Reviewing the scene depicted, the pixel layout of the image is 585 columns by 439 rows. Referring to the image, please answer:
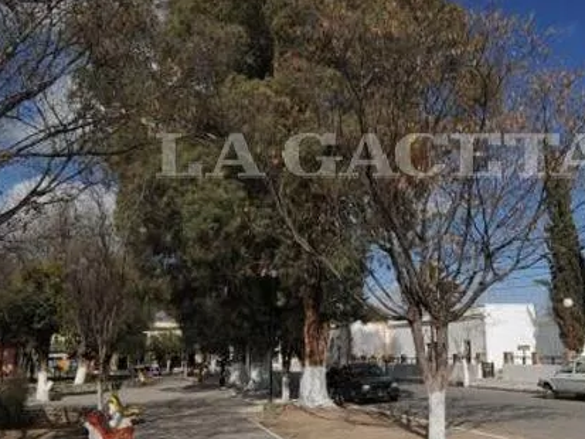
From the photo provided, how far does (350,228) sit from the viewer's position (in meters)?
17.5

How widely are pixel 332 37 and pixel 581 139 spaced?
196 inches

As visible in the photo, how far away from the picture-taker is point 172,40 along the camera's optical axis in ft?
41.1

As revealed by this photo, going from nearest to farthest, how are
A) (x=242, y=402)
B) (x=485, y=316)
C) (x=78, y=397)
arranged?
(x=242, y=402) < (x=78, y=397) < (x=485, y=316)

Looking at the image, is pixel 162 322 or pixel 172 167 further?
pixel 162 322

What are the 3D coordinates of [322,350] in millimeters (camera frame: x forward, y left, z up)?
(27780, -1041, -4315)

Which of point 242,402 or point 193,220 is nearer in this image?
point 193,220

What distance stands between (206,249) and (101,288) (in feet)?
18.0

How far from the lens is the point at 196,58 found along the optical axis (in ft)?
51.2

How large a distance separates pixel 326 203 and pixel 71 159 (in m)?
8.05

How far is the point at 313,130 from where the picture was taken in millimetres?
17529

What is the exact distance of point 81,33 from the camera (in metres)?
9.47

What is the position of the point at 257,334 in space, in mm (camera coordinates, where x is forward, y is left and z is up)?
(35958, 1424, -4870)

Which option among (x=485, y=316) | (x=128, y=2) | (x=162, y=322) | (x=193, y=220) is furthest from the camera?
(x=162, y=322)

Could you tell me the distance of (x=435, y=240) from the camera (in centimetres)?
1537

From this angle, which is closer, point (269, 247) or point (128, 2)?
point (128, 2)

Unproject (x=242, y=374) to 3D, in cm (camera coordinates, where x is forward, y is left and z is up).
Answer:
(4549, 254, -824)

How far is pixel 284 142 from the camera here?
62.2 feet

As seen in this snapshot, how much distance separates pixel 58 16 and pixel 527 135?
894 centimetres

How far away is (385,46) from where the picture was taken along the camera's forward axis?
14.5 m

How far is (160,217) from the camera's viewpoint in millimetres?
27377

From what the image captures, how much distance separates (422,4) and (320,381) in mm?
15884

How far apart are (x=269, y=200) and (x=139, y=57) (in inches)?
482
